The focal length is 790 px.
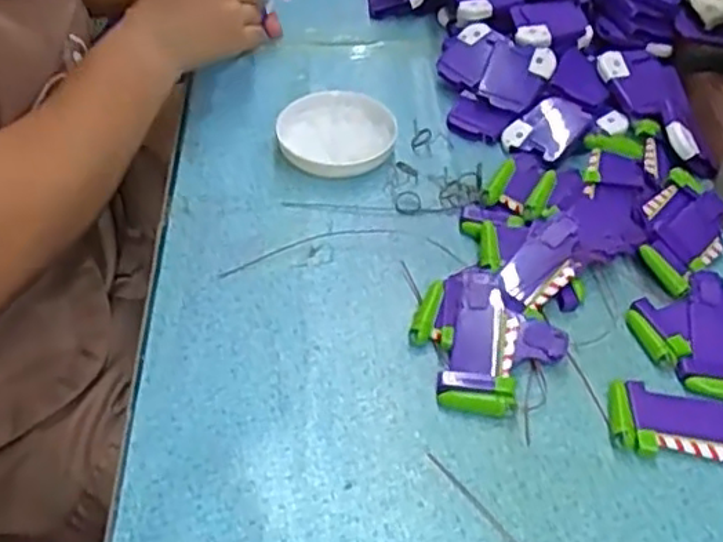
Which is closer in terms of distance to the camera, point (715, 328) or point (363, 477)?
point (363, 477)

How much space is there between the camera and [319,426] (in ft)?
1.48

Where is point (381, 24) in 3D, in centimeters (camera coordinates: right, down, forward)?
(1.9, -23.8, 74.6)

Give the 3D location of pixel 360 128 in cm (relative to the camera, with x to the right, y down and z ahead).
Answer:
(0.0, -11.5, 63.1)

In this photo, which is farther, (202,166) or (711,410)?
(202,166)

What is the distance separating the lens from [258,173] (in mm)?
600

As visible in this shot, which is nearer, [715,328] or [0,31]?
[715,328]

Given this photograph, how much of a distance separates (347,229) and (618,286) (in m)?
0.19

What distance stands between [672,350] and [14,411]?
51.4 cm

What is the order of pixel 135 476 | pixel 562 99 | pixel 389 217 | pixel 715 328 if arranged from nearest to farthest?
pixel 135 476 → pixel 715 328 → pixel 389 217 → pixel 562 99

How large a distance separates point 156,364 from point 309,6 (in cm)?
42.2

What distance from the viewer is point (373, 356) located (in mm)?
482

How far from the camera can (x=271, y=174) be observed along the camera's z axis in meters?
0.60

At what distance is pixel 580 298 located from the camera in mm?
511

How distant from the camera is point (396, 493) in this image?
42.4 cm

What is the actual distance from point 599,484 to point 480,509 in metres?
0.07

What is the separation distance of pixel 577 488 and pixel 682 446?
0.219 ft

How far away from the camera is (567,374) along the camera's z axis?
0.47 metres

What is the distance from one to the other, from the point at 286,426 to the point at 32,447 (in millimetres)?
315

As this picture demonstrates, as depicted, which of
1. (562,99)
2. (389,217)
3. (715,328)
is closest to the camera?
(715,328)

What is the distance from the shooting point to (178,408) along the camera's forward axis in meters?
0.46

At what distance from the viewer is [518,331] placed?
1.558ft

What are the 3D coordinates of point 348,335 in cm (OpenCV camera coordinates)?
(-0.8, 4.0, 49.5)
